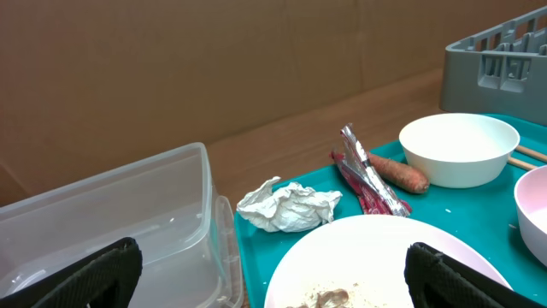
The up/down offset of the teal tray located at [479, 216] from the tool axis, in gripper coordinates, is 11 centimetres down.
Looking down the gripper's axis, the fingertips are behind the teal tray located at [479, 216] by 15 centimetres.
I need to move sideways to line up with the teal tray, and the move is 21 centimetres to the right.
